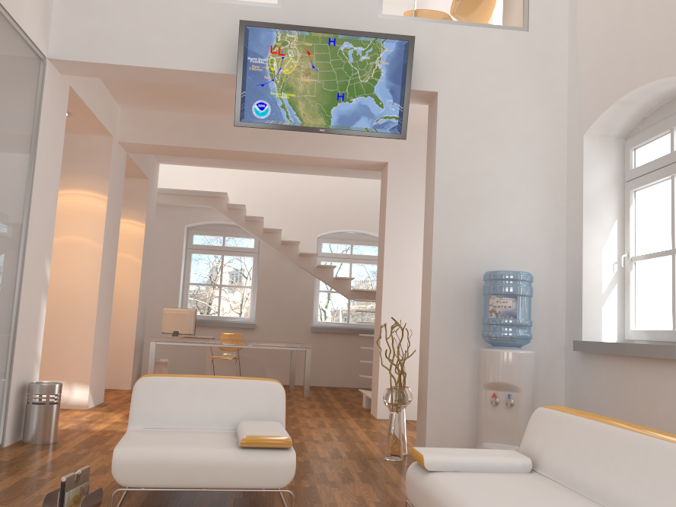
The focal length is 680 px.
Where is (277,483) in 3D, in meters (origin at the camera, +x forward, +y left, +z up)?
(3.46, 0.31, -1.17)

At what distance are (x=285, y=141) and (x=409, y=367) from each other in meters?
3.00

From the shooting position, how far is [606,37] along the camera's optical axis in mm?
5067

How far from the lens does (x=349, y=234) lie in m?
12.3

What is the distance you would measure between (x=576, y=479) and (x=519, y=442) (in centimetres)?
210

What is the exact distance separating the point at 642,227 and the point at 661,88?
1.21 meters

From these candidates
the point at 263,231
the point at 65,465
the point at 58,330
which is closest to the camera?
the point at 65,465

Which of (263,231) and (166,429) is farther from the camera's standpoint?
(263,231)

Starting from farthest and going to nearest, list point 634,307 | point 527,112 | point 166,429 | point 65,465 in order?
point 527,112 > point 634,307 > point 65,465 > point 166,429

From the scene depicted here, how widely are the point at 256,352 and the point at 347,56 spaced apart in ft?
23.4

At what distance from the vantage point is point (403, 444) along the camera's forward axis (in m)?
5.51

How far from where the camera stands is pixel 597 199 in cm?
531

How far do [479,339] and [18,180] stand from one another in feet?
12.2

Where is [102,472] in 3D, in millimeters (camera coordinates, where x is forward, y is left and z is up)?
(4356, 1512, -1404)

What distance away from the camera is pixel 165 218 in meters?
11.6

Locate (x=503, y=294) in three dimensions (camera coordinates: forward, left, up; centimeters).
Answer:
(504, -124, -30)

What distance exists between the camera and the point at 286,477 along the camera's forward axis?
3466mm

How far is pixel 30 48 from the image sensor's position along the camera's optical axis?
502 centimetres

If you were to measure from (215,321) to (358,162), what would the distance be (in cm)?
499

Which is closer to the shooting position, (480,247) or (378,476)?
(378,476)

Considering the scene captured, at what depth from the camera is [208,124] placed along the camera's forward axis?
7864 mm

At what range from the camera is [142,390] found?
3.99 meters
